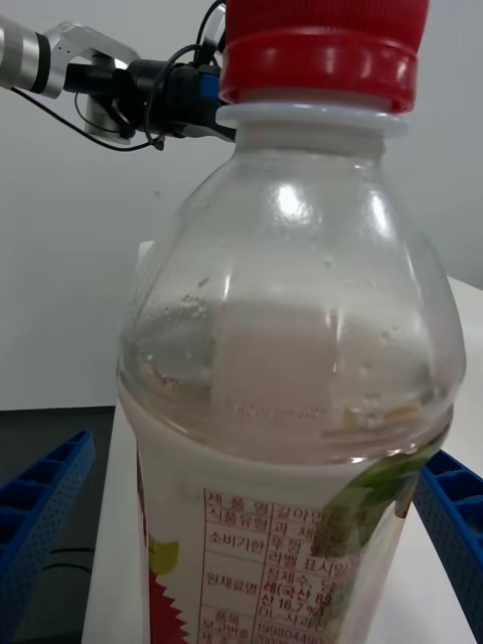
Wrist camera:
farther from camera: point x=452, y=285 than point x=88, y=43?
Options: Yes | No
Yes
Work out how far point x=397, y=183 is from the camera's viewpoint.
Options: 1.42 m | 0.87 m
1.42 m
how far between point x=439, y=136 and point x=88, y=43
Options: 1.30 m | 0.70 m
1.30 m
